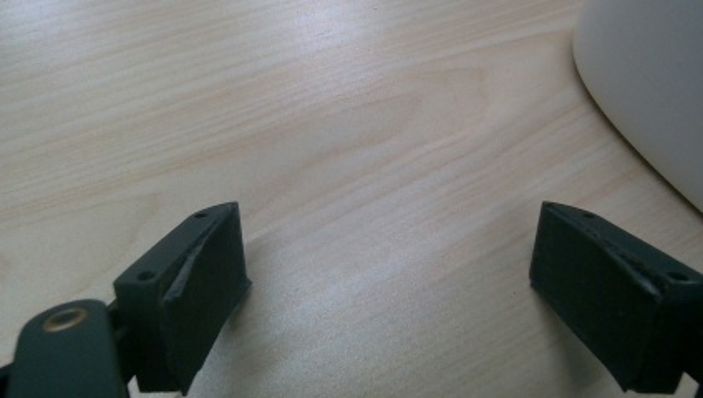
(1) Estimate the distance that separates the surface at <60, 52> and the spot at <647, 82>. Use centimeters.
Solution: 23.8
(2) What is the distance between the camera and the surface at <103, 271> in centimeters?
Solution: 11.6
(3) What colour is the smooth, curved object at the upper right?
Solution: It is a whitish light grey.
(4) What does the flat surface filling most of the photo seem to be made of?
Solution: It seems to be made of wood, or a wood-grain laminate.
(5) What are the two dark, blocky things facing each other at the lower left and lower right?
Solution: The gripper's fingers
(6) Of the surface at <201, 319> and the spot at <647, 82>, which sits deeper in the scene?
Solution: spot at <647, 82>
